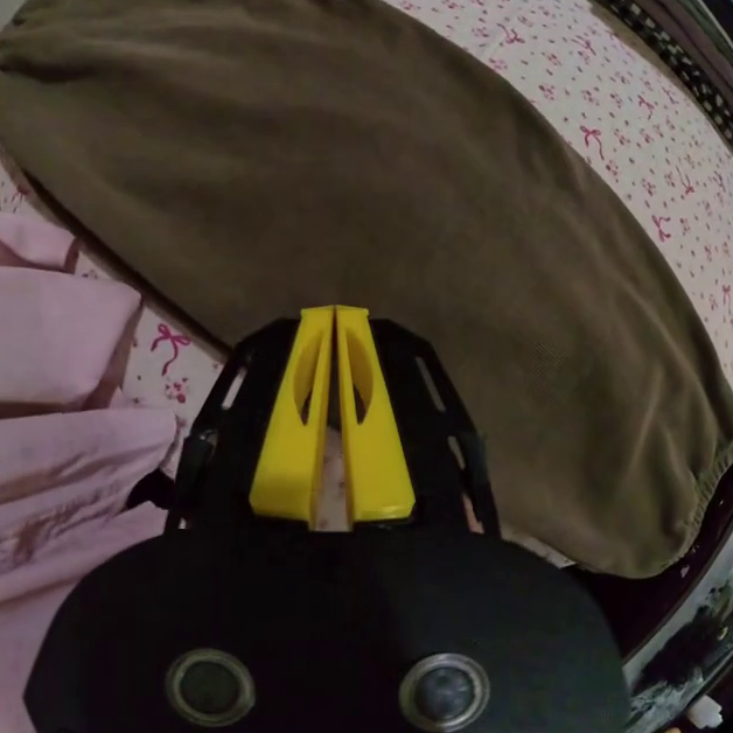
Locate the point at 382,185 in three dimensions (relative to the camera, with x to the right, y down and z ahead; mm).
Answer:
(12, -113, 185)

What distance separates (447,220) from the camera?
19.0 cm

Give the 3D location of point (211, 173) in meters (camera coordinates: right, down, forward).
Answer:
(-0.103, -0.128, 0.178)

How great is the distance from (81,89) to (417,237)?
34.4 cm

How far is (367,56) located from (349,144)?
0.086 m

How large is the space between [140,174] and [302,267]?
14.7 cm

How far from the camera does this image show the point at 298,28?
0.167 metres

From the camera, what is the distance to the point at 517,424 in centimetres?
21.0

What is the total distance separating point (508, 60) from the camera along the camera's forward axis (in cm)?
20.2

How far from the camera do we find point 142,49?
6.15 inches

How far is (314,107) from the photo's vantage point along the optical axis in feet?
0.578

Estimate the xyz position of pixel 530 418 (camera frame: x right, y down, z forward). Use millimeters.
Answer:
(112, 38, 210)

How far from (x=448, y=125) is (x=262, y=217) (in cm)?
14.5

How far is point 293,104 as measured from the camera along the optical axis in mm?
175

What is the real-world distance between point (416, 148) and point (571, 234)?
0.126 m

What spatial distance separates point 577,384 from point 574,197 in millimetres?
134

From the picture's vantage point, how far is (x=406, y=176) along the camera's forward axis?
18.5 cm

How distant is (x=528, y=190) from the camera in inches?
7.56
